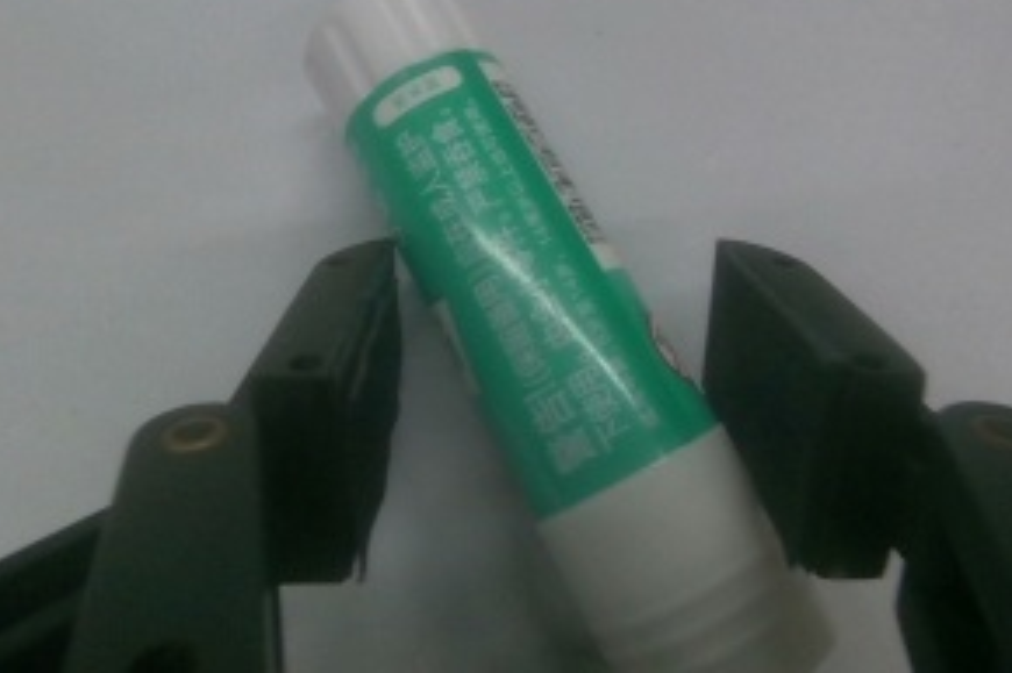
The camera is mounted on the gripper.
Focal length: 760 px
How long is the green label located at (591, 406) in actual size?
Approximately 5.5 cm.
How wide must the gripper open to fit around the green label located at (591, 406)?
Just about 2.1 cm.
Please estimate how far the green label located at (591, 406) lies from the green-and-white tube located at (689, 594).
Close to 2.2 cm.
